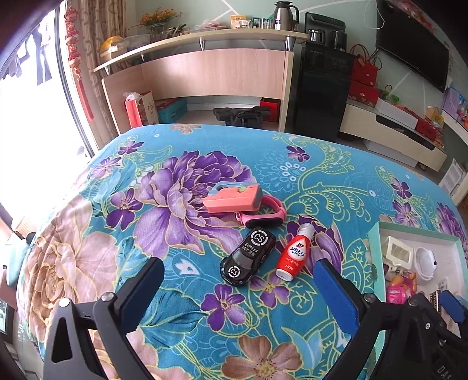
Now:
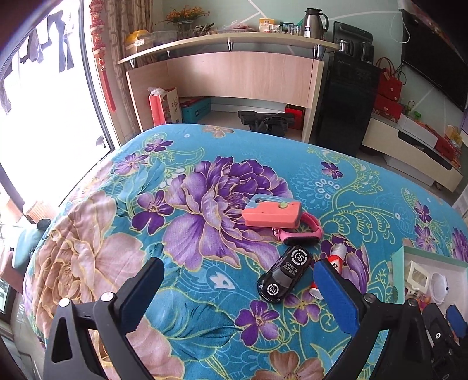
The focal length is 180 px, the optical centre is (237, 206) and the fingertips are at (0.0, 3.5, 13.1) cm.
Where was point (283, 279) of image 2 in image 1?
[244, 261]
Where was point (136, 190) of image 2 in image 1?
[110, 191]
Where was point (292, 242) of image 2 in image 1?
[254, 224]
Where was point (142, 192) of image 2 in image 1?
[114, 192]
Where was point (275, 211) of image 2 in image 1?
[234, 196]
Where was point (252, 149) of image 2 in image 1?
[218, 141]
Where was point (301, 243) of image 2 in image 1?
[263, 225]
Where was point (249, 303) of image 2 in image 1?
[213, 287]
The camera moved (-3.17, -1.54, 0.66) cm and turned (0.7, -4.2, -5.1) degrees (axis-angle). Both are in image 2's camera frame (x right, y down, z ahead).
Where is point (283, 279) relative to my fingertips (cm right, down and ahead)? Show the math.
Same point in image 1: (244, 261)
Lens distortion: too large to triangulate
Estimated depth ~ 16.2 cm
Right of the camera ~ 4.5 cm
Down from the camera ~ 7.2 cm
Offset = (right, down, depth) - fingertips = (4.5, 7.2, 16.2) - (0.0, 3.5, 13.1) = (4.5, 3.7, 3.1) cm
Between the fingers? no
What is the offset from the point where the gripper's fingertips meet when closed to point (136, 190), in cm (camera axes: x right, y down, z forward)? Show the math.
Same point in image 1: (110, 191)
Lens distortion: too large to triangulate
Estimated depth ~ 26.7 cm
Right of the camera ~ -17.0 cm
Down from the camera ~ -2.7 cm
Offset = (right, down, depth) - fingertips = (-17.0, -2.7, 26.7) - (0.0, 3.5, 13.1) = (-17.0, -6.2, 13.6) cm
Between the fingers? no
